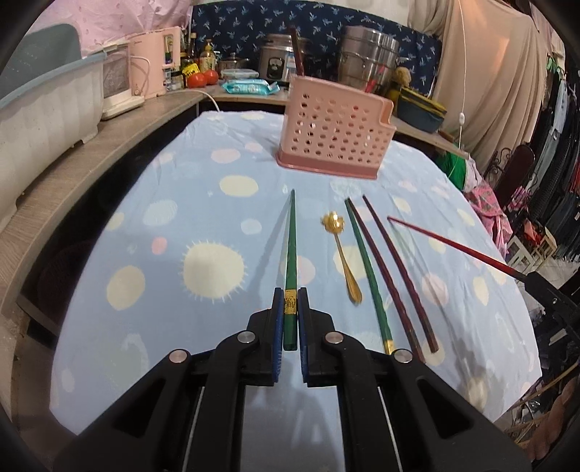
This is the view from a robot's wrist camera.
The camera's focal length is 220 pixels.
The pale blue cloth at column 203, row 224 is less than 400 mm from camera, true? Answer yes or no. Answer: Yes.
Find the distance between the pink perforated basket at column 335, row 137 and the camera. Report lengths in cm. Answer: 31.8
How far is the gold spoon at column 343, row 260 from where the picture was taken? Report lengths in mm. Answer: 236
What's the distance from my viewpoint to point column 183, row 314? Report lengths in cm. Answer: 16.6
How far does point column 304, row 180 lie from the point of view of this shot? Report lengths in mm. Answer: 328
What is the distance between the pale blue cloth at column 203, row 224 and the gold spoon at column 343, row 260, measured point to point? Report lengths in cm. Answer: 16.1
